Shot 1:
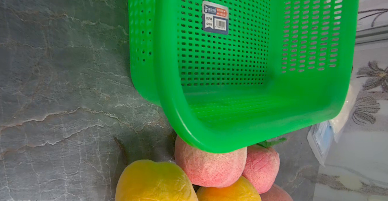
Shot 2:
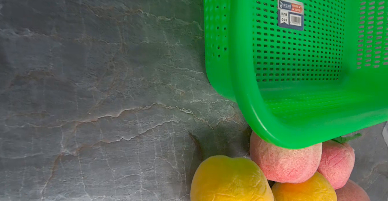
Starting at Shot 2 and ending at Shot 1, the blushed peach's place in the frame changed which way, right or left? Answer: left
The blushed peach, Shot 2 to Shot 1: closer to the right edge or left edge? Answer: left edge
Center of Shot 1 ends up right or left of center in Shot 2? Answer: right
